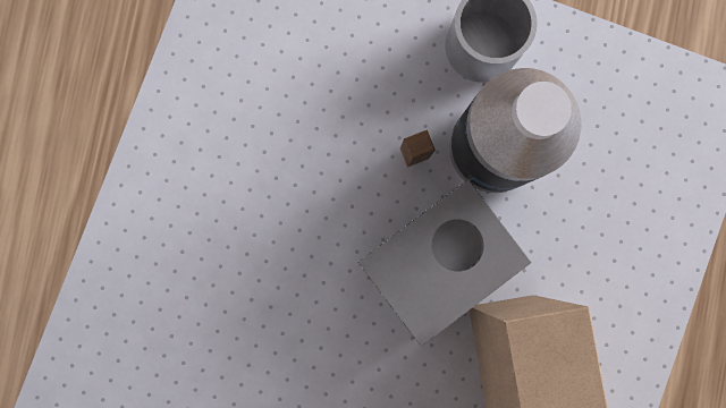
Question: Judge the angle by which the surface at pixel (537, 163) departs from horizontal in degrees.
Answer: ~57°.

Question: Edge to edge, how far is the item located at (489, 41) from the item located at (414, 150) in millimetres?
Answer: ~57 millimeters.

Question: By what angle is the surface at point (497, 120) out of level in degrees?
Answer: ~57°.

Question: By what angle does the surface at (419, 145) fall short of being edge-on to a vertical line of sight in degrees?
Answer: ~90°.

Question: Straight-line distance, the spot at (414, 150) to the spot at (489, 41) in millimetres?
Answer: ~115 millimeters.

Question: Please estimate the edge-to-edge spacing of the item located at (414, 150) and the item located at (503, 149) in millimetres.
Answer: ~16 millimeters.

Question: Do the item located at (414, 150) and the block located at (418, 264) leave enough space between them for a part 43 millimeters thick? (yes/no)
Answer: No.

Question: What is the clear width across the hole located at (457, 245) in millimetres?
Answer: ~34 millimeters.

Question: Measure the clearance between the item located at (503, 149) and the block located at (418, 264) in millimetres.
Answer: ~6 millimeters.

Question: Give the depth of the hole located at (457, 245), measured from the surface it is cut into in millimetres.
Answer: ~10 millimeters.

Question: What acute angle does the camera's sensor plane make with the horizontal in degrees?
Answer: ~4°.

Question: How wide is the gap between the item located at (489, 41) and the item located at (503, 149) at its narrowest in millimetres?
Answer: ~15 millimeters.

